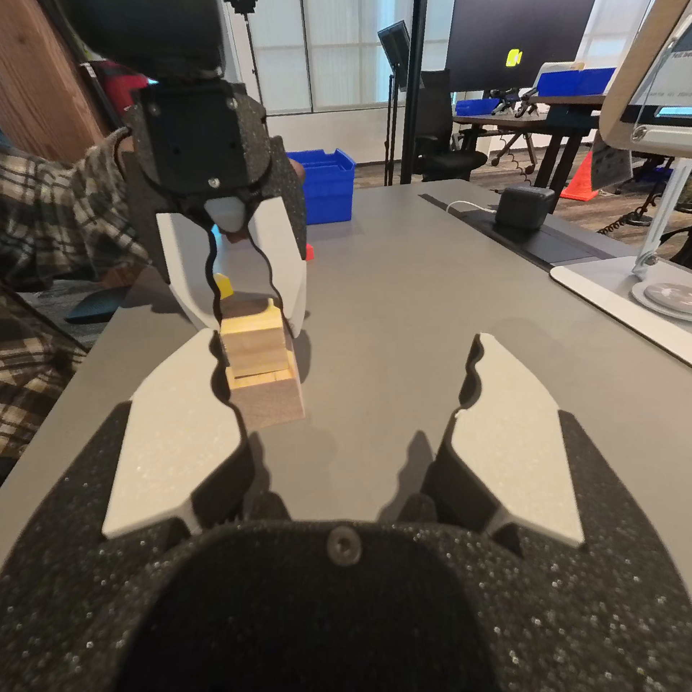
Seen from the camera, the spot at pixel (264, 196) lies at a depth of 180 mm.
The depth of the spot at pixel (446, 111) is 2406 mm.
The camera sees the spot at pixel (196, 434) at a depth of 73 mm.
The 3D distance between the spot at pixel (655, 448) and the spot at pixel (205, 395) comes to 294 mm.
